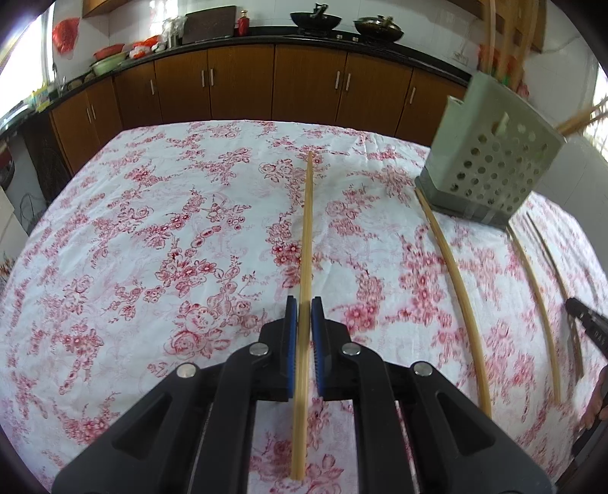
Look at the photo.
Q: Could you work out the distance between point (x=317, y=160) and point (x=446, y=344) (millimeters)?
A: 206
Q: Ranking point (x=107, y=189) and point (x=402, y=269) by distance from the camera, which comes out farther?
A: point (x=107, y=189)
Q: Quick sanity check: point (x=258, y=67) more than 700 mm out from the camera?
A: Yes.
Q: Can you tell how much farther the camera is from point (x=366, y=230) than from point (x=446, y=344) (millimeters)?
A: 55
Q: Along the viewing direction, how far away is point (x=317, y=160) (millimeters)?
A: 234
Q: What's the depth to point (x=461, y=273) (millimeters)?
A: 158
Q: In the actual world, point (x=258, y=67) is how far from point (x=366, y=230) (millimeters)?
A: 1281
